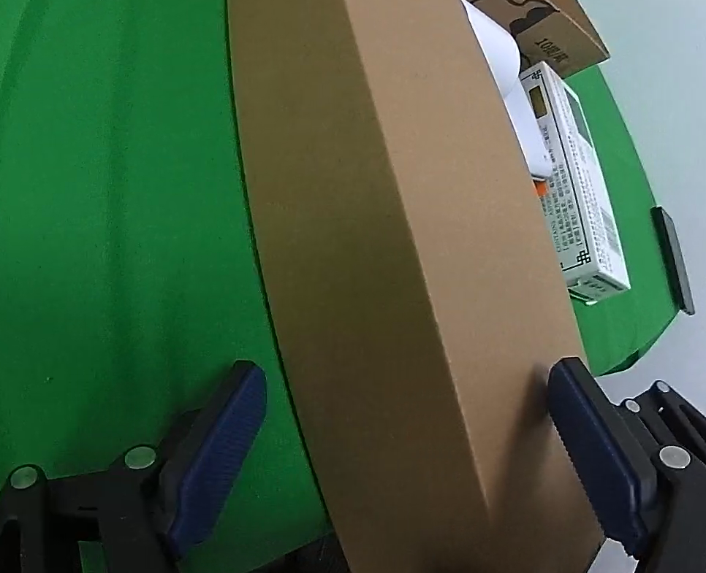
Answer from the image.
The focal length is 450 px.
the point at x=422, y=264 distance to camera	10.0 centimeters
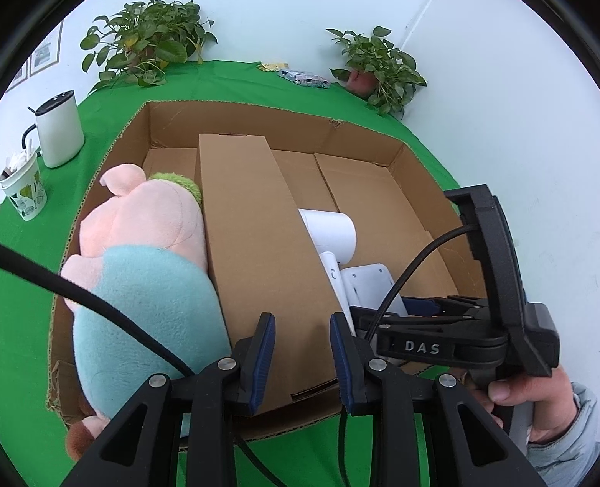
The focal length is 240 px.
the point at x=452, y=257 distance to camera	32.3 centimeters
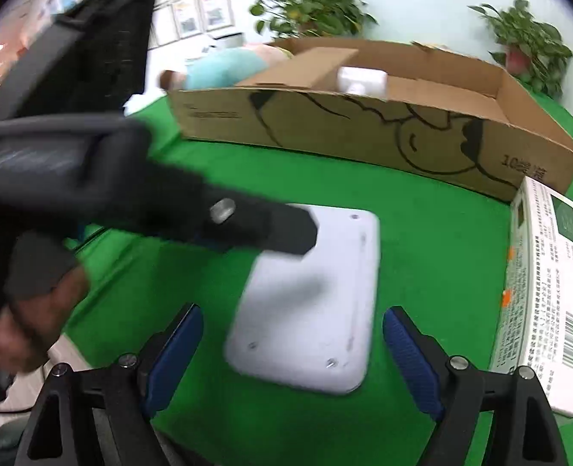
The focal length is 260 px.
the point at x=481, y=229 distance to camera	16.8 centimeters
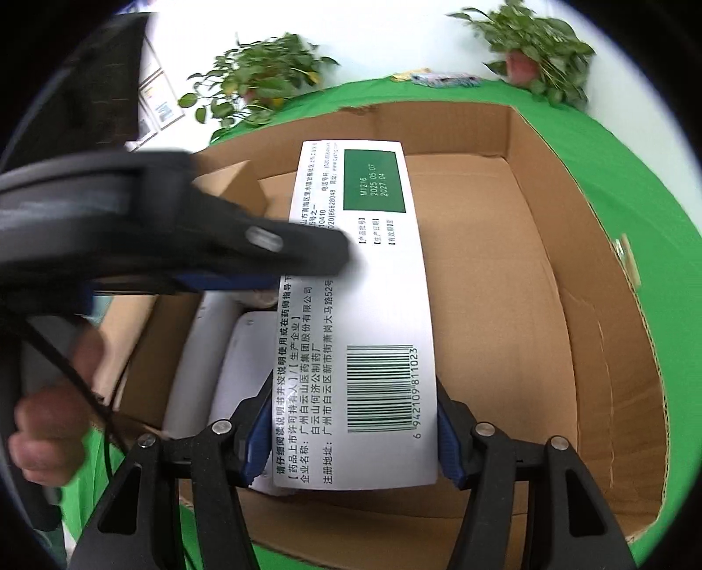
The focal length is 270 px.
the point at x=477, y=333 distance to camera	15.6 centimeters
